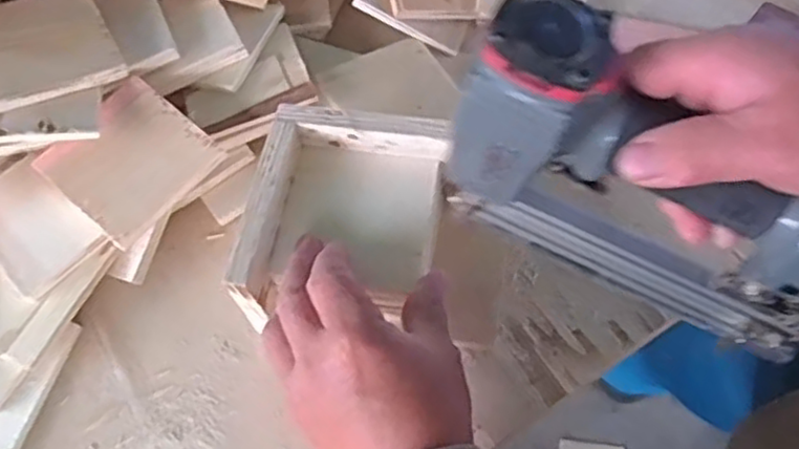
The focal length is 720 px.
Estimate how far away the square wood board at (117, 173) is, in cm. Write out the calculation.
Edge pixels: (74, 206), (178, 109)
True span: about 9.8 cm
Span in pixels = sqrt((178 - 74)^2 + (206 - 109)^2) = 142 px
Depth = focal length * true span / span in pixels = 720 * 9.8 / 142 = 49.7 cm
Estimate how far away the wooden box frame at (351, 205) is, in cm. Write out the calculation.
Edge pixels: (383, 115), (385, 313)
True span: about 12.3 cm
Span in pixels = sqrt((385 - 383)^2 + (313 - 115)^2) = 198 px
Depth = focal length * true span / span in pixels = 720 * 12.3 / 198 = 44.7 cm
